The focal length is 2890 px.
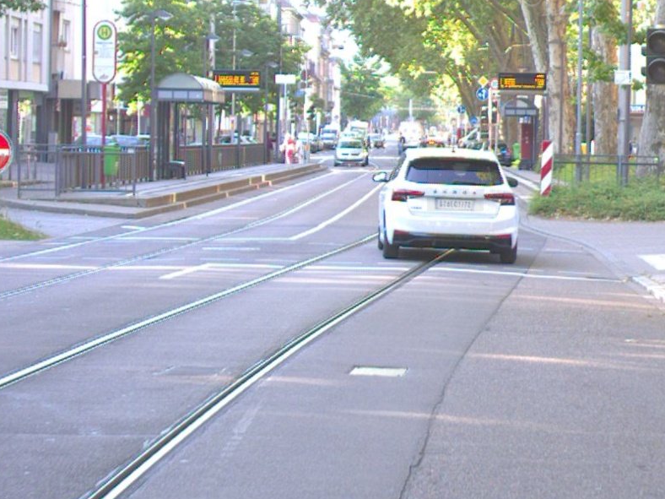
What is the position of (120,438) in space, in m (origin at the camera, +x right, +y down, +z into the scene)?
(-1.06, 0.94, 14.57)

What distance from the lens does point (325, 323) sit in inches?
918

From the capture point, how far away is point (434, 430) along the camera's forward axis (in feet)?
50.5

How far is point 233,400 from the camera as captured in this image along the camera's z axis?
1682 cm

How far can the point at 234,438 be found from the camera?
14.5 m

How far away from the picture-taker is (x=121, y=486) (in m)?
13.0

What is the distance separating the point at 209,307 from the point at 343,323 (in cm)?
228

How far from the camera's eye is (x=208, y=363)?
19.4 m

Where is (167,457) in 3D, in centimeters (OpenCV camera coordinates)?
(-79, 98, 1392)

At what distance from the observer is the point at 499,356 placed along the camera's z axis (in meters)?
20.8

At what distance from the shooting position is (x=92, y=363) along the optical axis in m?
19.2

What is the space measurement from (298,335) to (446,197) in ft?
46.1

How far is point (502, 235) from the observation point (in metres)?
35.9

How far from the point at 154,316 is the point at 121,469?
10.4 metres

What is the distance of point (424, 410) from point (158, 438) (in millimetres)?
2081

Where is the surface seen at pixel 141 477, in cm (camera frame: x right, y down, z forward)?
(-85, 101, 1301)
